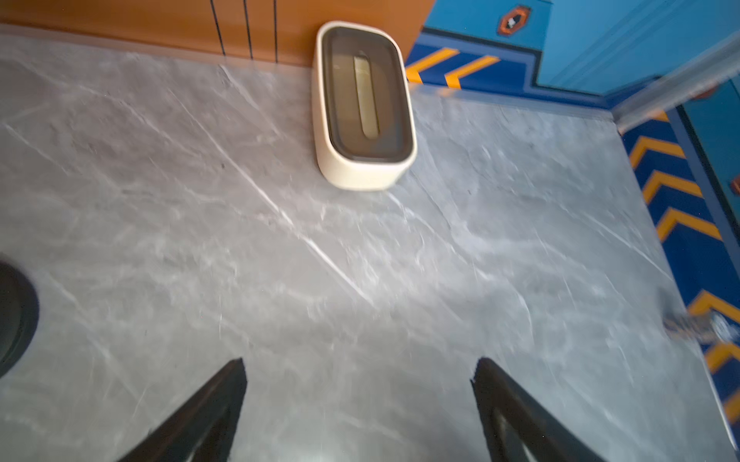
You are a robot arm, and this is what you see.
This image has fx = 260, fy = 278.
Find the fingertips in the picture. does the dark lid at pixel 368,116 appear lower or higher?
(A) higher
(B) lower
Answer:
(A) higher
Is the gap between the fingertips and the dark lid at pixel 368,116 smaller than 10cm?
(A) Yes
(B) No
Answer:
(B) No
